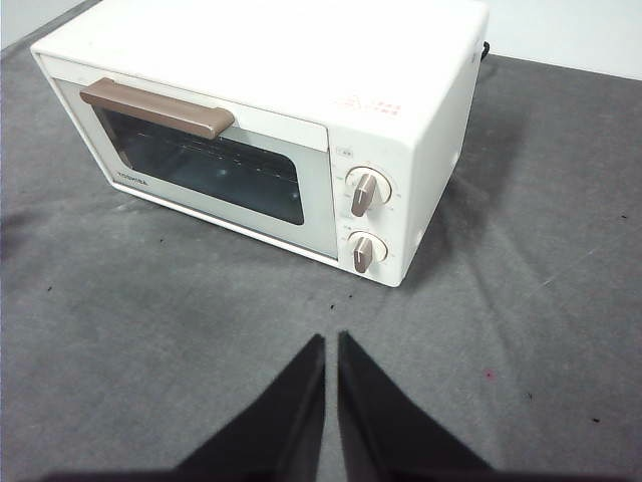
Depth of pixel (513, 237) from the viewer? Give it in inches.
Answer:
about 19.4 inches
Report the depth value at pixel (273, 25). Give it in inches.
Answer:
about 15.6 inches
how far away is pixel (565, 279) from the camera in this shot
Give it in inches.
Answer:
about 18.0 inches
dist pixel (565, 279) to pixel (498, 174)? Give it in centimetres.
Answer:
about 15.8 centimetres
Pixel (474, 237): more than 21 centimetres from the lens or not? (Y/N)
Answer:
Y
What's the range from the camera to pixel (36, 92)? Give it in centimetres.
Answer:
about 72.7 centimetres
